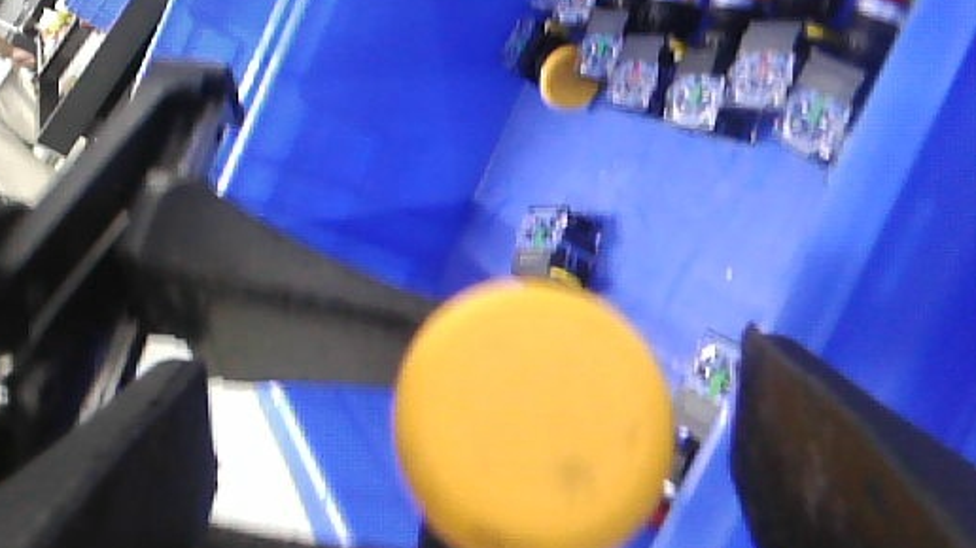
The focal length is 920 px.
L/R offset to the yellow cap seen at x=534, y=428: 0.9 cm to the right.
the yellow cap seen at x=534, y=428 height off gripper centerline, wrist view: 0.8 cm down.
the yellow cap seen at x=534, y=428 depth from viewpoint: 12.7 cm.
